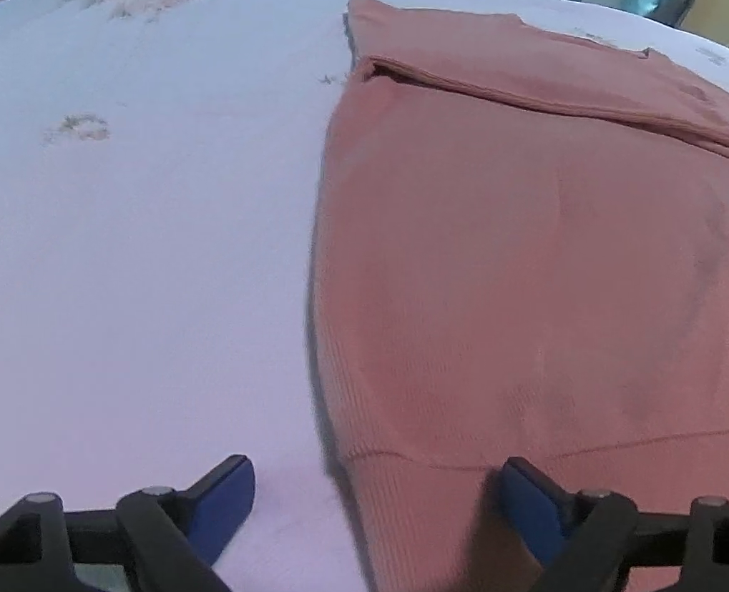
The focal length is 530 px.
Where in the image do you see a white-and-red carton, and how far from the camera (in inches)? white-and-red carton not found
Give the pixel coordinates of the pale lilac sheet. 71,286
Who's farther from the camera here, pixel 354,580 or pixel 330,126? pixel 330,126
